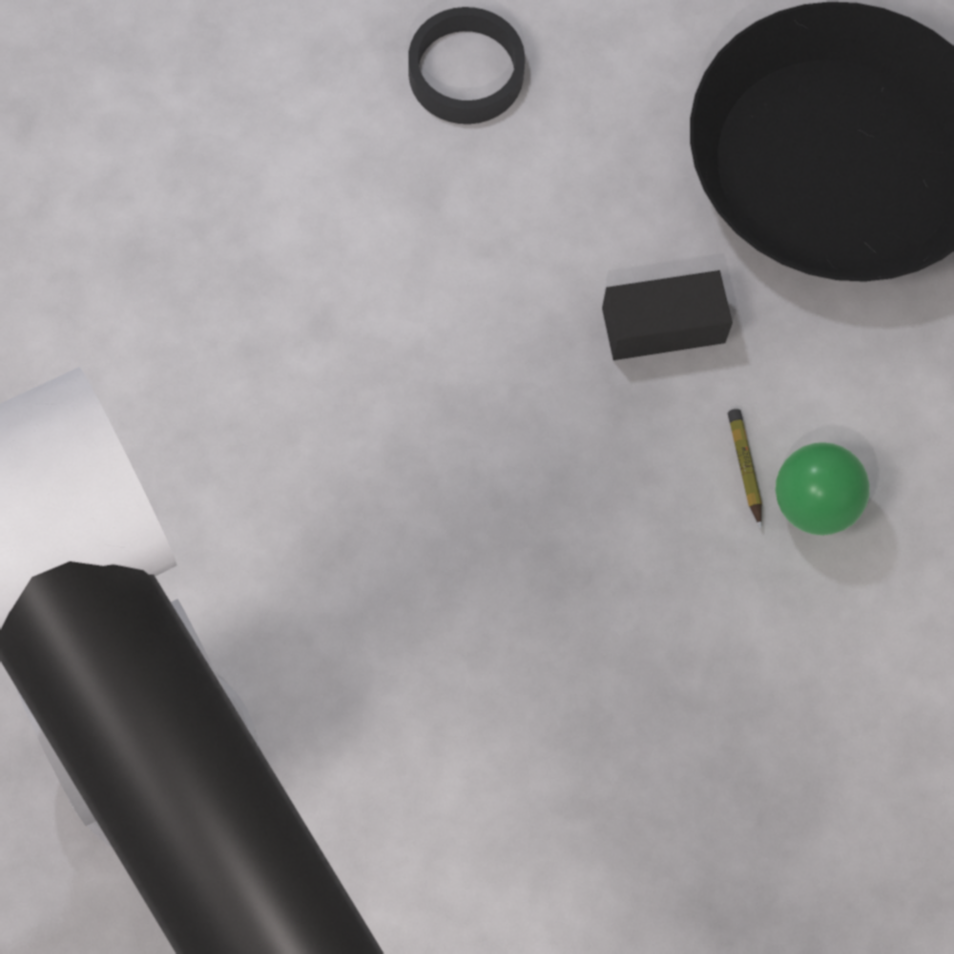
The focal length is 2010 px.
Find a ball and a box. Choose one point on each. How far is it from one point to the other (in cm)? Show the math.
Ball: pixel (822, 488), depth ~ 140.6 cm
Box: pixel (666, 315), depth ~ 147.5 cm
Offset across the image ~ 16.4 cm
Depth offset = 147.5 - 140.6 = 6.9 cm
Total distance = sqrt(offset across the image**2 + depth offset**2) = sqrt(16.4**2 + 6.9**2) = 17.8 cm
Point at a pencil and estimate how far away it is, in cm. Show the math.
Location: (745, 463)
Opposite edges: (733, 410), (760, 528)
Span in the image = sqrt((760 - 733)**2 + (528 - 410)**2) = 121 px
Actual span ~ 9.1 cm
Distance from the camera = focal length * actual span / span in the image = 2010 * 9.1 / 121 = 151.2 cm
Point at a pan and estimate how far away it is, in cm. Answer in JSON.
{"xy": [832, 140], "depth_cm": 156.8}
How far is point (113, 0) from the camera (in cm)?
159.9
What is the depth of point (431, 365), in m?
1.500
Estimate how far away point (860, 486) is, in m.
1.415
